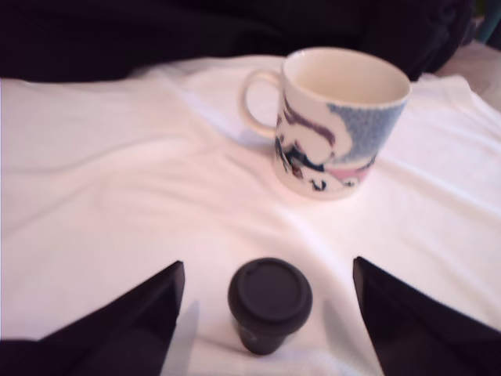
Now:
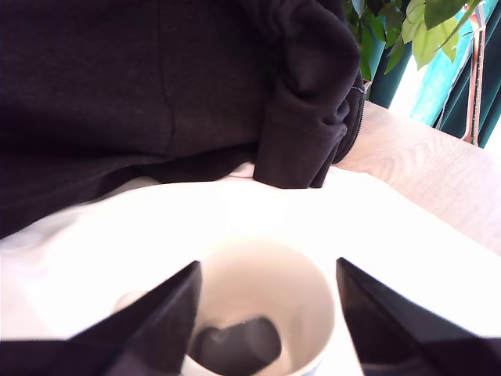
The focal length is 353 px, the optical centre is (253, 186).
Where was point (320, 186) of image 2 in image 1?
[412, 82]
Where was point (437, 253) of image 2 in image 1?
out of view
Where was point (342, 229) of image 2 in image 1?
[426, 109]
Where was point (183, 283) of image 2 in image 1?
on the gripper
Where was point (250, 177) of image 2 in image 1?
hidden
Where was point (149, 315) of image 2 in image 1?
on the gripper
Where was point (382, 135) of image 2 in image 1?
[484, 66]
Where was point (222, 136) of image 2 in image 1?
[332, 22]
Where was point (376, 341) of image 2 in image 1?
on the gripper
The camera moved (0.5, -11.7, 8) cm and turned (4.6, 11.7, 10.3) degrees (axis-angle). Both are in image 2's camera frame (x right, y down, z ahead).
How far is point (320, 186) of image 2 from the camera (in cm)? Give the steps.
Same point in image 1: (412, 82)
Lens distortion: small
Corrected for the turn = (412, 82) rotated by (-4.6, -11.7, -10.3) degrees = (313, 99)
Disparity in y = 99 − 186 = -87 px
Pixels from centre = 99 − 186 = -87 px
Depth = (focal length × move down − pixels from centre × move ahead) / disparity = (353 × (-11.7) − (-87) × 8) / (-87) = (-4130.1 − (-696)) / (-87) = -3434.1 / (-87) = 39.5 cm
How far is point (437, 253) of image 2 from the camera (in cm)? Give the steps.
Same point in image 1: out of view, so can't triangulate
Depth ≈ 32.8 cm
